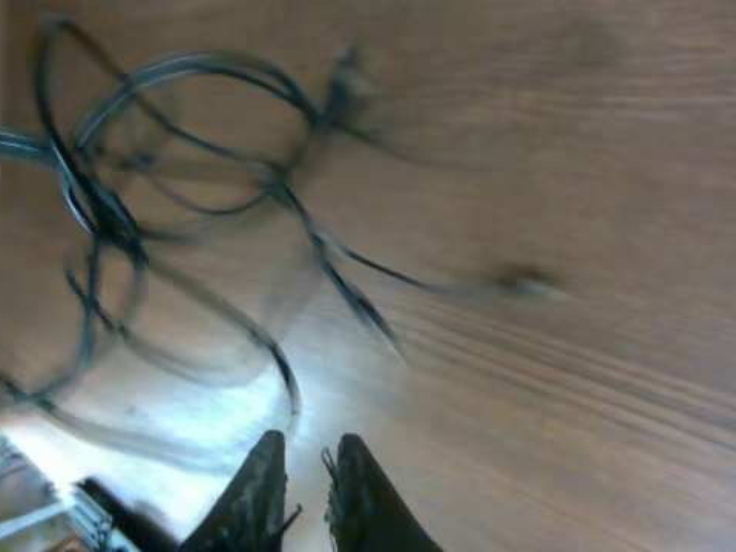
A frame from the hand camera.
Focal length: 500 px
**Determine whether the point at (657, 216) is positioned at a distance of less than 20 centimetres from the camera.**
no

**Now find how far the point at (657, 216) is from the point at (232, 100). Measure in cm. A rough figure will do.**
37

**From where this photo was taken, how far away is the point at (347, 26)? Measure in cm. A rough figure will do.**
39

